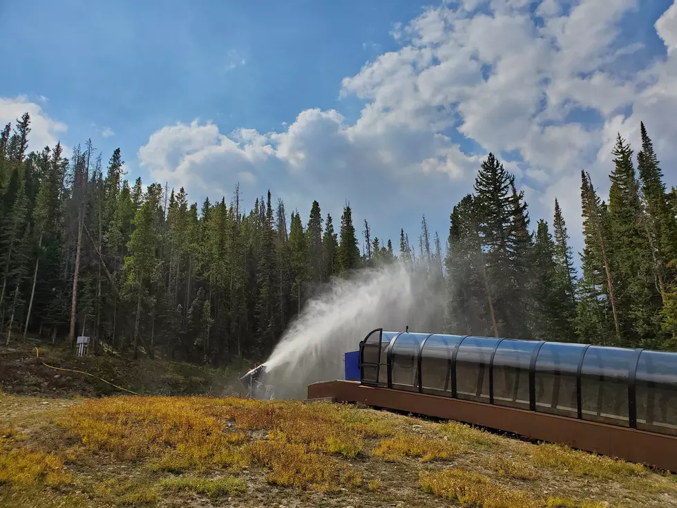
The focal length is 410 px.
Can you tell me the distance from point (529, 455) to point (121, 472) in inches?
470

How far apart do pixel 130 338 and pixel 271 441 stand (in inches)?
2073

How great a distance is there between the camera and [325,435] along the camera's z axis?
1374 centimetres

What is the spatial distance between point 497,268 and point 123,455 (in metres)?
42.0

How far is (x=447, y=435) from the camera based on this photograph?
15.4 meters

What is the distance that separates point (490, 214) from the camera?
4647cm

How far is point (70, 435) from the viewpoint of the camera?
1179 cm

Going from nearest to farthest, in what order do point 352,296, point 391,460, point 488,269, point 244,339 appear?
point 391,460 → point 488,269 → point 352,296 → point 244,339

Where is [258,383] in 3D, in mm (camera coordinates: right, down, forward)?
(-6063, 9785, 30828)

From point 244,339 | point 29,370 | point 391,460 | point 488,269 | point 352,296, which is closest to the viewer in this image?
point 391,460

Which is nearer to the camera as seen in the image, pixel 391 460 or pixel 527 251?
pixel 391 460

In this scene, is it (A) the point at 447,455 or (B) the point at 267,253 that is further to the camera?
(B) the point at 267,253

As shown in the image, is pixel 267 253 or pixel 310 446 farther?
pixel 267 253

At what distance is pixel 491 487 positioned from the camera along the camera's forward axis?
955cm

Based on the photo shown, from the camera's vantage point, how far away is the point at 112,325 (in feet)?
176

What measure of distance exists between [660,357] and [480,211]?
35.6 metres

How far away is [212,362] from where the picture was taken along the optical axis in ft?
200

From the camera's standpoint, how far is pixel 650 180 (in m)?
55.6

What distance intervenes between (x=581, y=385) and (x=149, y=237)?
47.8m

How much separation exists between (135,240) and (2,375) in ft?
72.5

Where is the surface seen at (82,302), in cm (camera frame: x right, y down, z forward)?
(-3096, 585, 4950)

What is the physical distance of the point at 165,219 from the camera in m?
74.6

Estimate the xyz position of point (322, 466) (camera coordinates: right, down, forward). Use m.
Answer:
(-0.40, 5.49, 10.55)
